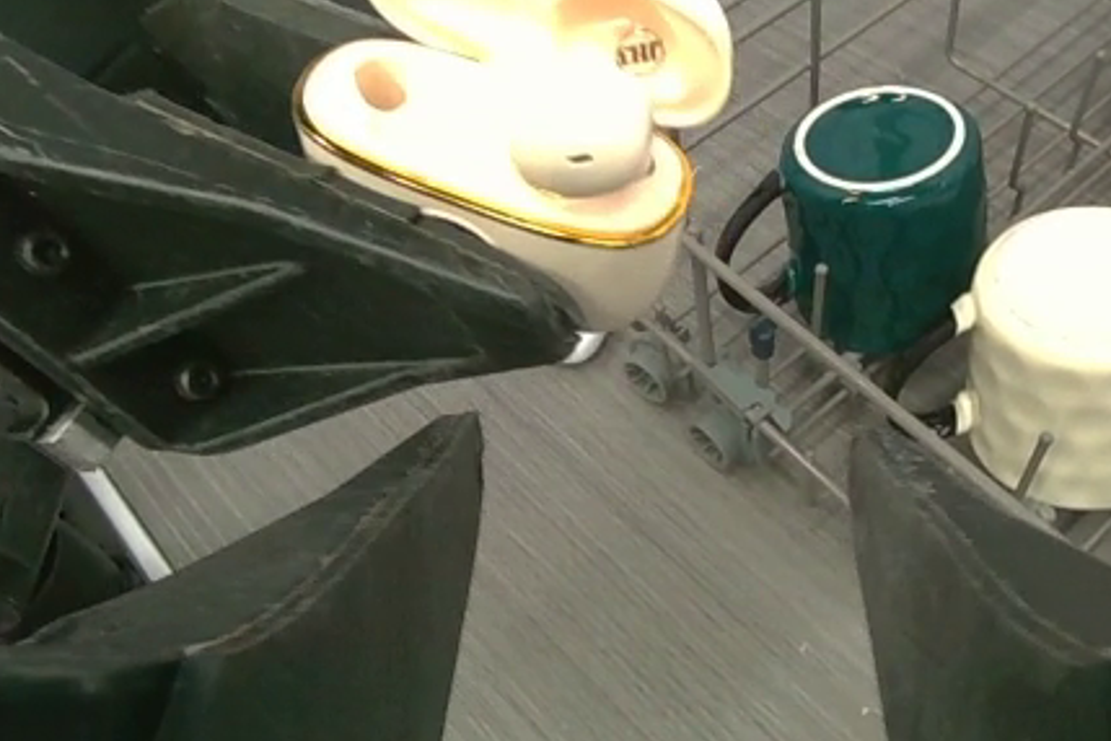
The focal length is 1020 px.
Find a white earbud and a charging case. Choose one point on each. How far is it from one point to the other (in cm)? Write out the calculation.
White earbud: at (581, 143), depth: about 11.9 cm
Charging case: at (563, 45), depth: about 13.2 cm
Gap across the image: about 1.6 cm
Depth gap = 13.2 - 11.9 = 1.3 cm
Distance = sqrt(gap across the image^2 + depth gap^2) = sqrt(1.6^2 + 1.3^2) = 2.1 cm
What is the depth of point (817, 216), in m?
0.40
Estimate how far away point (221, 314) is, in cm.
15.2
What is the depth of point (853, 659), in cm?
41.1
